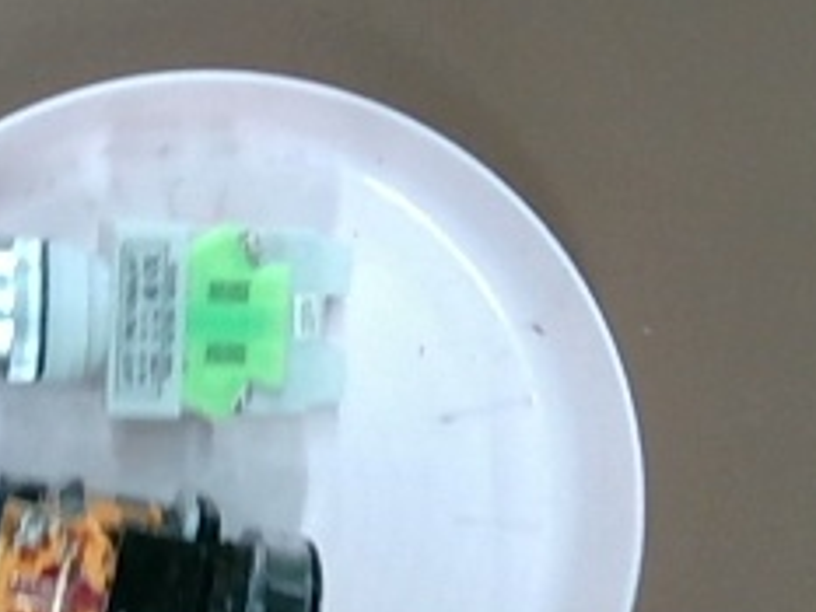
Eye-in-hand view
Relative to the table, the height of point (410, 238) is 0.0 cm.
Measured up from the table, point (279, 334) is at 2.9 cm.
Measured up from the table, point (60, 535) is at 2.5 cm.
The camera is 28.0 cm above the table.
